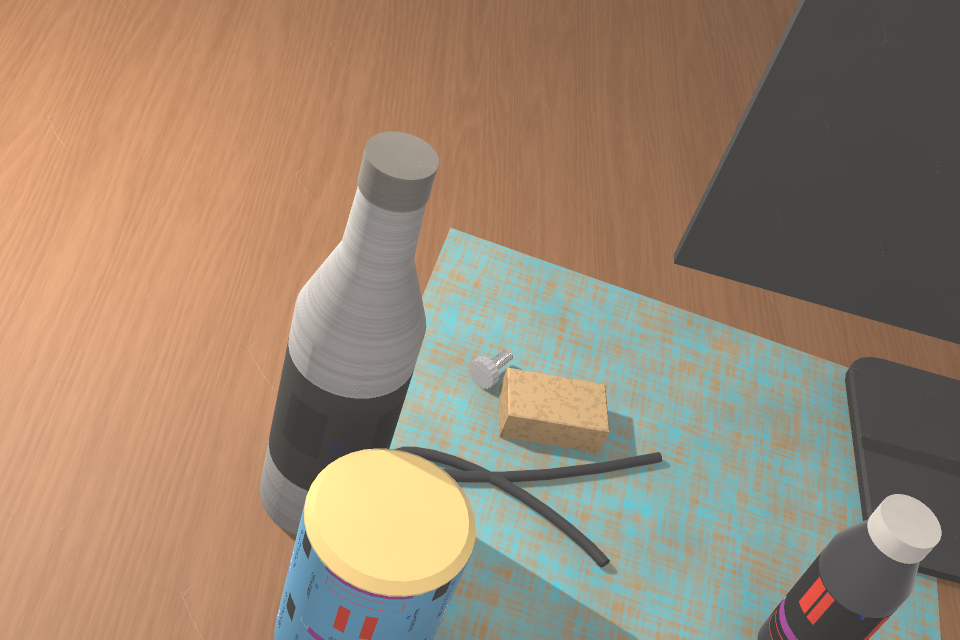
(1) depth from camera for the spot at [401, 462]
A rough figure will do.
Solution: 52cm
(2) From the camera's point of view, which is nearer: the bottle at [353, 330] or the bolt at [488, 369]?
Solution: the bottle
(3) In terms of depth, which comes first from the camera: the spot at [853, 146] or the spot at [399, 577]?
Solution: the spot at [399, 577]
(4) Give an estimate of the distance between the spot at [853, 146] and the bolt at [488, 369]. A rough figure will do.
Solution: 24cm
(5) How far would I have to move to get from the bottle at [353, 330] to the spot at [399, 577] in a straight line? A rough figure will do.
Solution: 11cm
